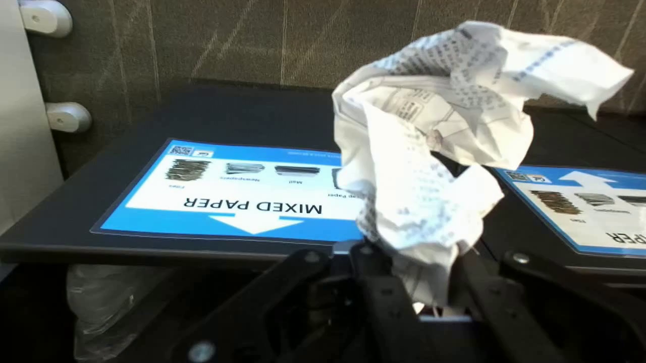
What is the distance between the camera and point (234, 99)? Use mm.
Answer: 736
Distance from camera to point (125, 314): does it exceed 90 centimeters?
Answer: nope
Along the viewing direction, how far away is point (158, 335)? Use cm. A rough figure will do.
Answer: 47
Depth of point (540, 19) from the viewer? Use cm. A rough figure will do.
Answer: 81
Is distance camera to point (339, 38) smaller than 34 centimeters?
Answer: nope
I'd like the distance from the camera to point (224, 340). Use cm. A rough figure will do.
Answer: 9
